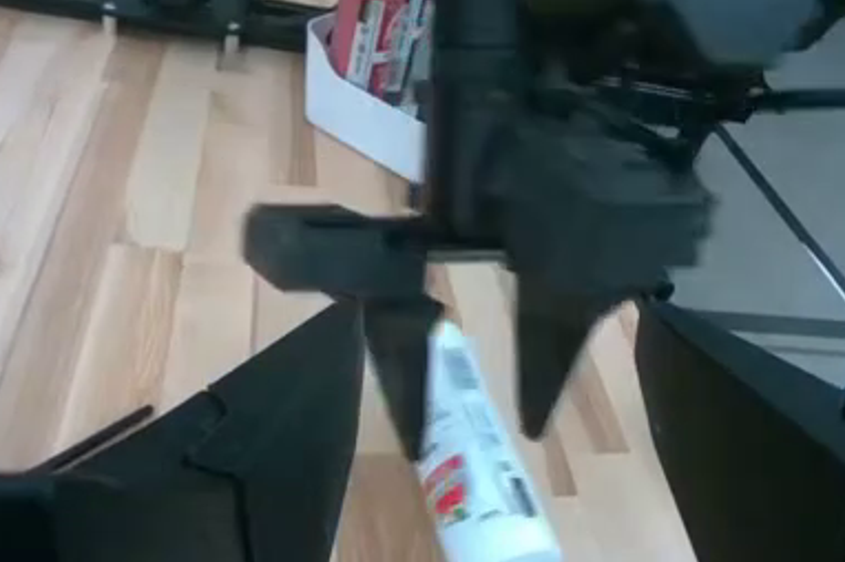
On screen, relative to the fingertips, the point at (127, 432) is lower.
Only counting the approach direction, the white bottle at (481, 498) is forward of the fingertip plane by 16.5cm.
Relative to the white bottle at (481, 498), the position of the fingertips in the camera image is higher.
